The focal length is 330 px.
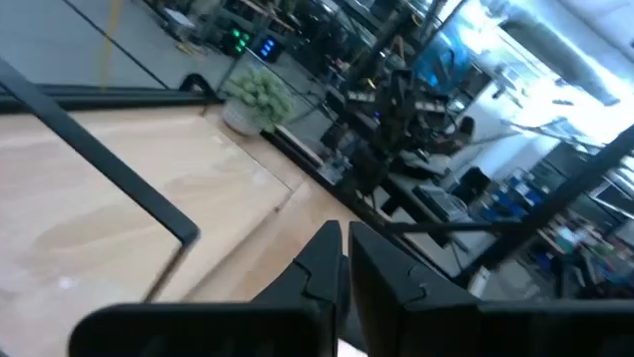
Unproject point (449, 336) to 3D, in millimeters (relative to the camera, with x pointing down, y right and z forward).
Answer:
(22, 18, 44)

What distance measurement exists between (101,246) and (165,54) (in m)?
3.467

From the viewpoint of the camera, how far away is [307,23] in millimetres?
4445

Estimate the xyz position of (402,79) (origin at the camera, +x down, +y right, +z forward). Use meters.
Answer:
(-0.177, 0.153, 0.582)

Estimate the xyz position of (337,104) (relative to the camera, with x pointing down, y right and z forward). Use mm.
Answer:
(-284, 77, 1254)

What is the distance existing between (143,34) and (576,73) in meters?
4.614

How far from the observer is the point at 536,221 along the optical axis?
0.700 meters

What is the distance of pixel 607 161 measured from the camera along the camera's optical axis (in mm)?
629

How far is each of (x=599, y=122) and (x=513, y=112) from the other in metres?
0.878

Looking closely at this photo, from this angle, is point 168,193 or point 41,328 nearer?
point 41,328

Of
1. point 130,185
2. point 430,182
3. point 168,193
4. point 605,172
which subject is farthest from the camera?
point 430,182

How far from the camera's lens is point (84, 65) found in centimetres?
210.5

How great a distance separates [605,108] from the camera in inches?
139.43

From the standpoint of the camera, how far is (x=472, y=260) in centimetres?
77.6

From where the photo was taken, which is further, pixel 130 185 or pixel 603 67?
pixel 603 67

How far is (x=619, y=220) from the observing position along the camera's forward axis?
13.476 feet

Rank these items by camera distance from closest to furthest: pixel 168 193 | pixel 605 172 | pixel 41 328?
pixel 41 328 < pixel 168 193 < pixel 605 172

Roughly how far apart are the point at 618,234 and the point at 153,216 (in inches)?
218.15

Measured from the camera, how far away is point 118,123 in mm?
446

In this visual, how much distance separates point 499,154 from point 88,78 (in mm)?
4098

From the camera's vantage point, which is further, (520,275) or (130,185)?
(520,275)

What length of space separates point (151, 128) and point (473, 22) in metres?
4.293

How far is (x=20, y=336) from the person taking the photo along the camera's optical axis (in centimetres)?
17.2
